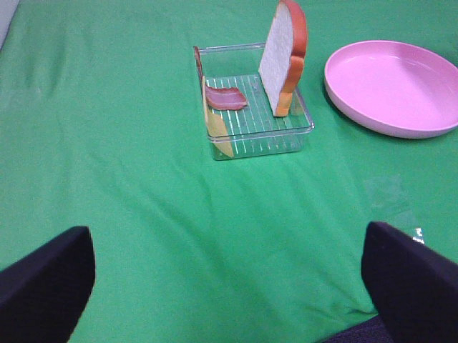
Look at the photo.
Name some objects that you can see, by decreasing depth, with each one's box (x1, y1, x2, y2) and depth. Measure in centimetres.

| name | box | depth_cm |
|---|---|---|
| pink plate | [325, 41, 458, 139] | 55.0 |
| toy meat slice | [194, 46, 248, 110] | 53.4 |
| clear plastic basket | [198, 44, 314, 160] | 49.7 |
| toy bread slice | [258, 0, 308, 116] | 47.4 |

